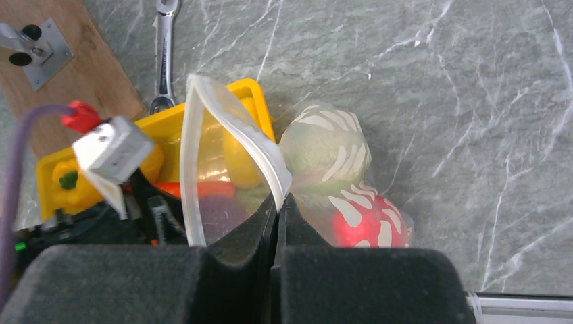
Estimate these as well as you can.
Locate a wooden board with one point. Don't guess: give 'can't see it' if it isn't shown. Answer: x=74, y=81
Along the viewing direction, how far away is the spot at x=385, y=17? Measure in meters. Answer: about 0.401 m
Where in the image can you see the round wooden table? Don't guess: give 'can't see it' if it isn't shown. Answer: can't see it
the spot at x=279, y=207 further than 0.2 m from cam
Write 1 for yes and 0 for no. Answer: 0
